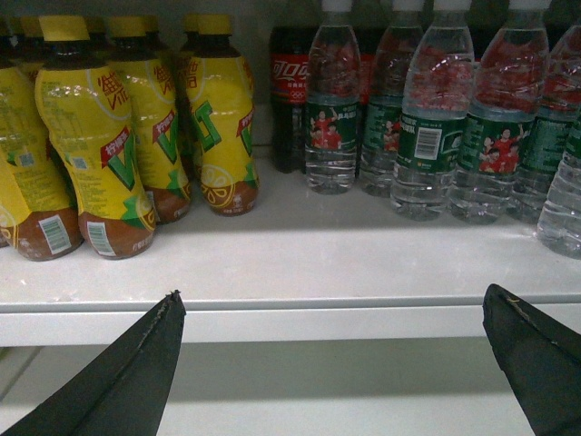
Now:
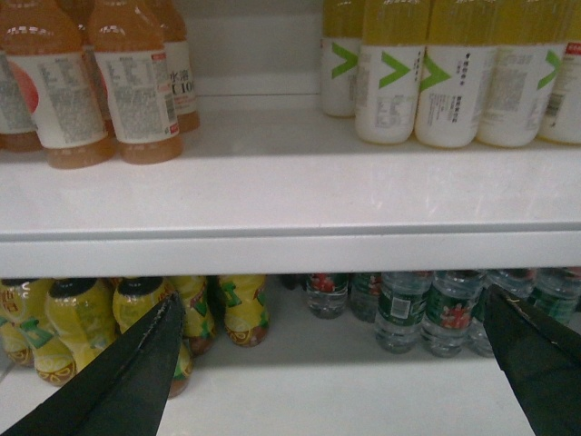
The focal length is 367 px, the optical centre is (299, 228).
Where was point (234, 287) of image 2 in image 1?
[211, 112]
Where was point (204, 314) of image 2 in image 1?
[174, 161]
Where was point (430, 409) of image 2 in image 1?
[471, 267]
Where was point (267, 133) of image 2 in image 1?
out of view
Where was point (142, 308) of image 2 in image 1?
[73, 85]
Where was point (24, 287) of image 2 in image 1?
out of view
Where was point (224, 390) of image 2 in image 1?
[198, 251]
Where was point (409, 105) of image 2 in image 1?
out of view
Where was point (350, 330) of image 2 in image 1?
[360, 203]
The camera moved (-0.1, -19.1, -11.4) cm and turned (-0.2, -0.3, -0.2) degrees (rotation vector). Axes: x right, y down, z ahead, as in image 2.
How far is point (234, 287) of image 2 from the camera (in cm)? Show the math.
Same point in image 1: (211, 112)
Lens distortion: small
Corrected for the turn = (211, 112) rotated by (0.2, 0.3, 0.2) degrees = (213, 110)
Parallax in y = 110 - 287 = -177 px
Pixels from centre = 110 - 228 = -118 px
Depth = (focal length * move down - pixels from centre * move ahead) / parallax = (367 * (-19.1) - (-118) * (-11.4)) / (-177) = (-7009.7 - 1345.2) / (-177) = -8354.9 / (-177) = 47.2 cm
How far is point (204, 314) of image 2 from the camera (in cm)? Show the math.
Same point in image 1: (174, 161)
Lens distortion: small
Corrected for the turn = (174, 161) rotated by (0.2, 0.3, 0.2) degrees = (176, 159)
Parallax in y = 159 - 314 = -155 px
Pixels from centre = 159 - 228 = -69 px
Depth = (focal length * move down - pixels from centre * move ahead) / parallax = (367 * (-19.1) - (-69) * (-11.4)) / (-155) = (-7009.7 - 786.6) / (-155) = -7796.3 / (-155) = 50.3 cm
